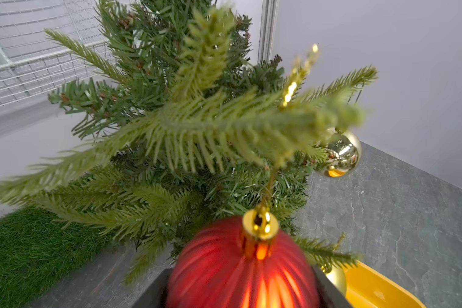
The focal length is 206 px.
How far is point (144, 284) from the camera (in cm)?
35.3
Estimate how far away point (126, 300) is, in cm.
33.7
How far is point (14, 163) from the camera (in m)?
0.369
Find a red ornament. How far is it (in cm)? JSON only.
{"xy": [242, 287], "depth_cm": 6.2}
